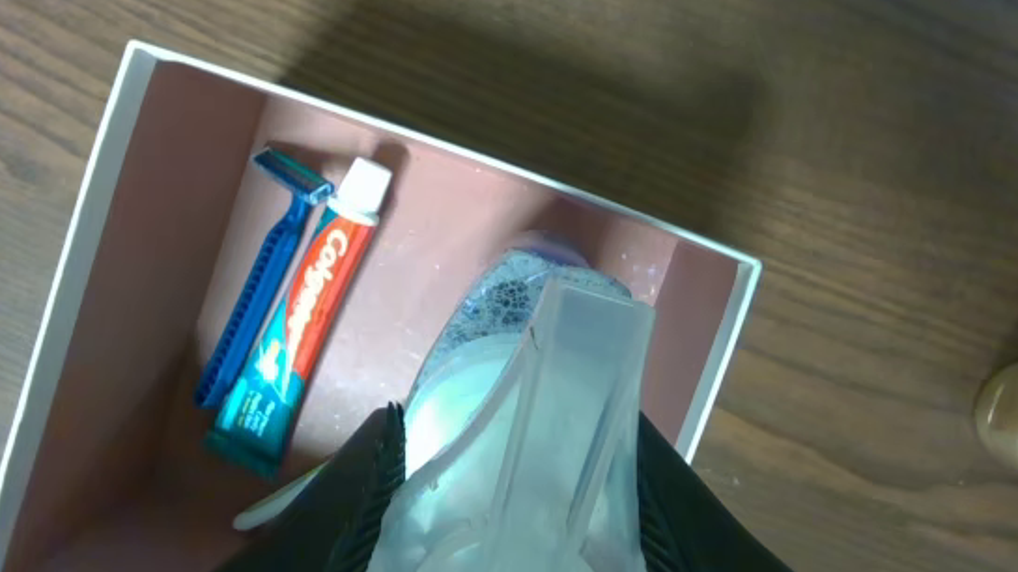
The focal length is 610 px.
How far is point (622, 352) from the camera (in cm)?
7.9
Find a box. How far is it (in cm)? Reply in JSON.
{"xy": [116, 500], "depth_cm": 24.1}
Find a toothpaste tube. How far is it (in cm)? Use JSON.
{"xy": [249, 432], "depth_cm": 25.7}
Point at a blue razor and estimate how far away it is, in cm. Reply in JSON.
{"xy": [312, 189], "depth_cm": 23.7}
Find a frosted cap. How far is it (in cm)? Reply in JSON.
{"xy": [367, 180], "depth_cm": 24.1}
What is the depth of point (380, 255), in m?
0.26
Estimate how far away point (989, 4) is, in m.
0.25
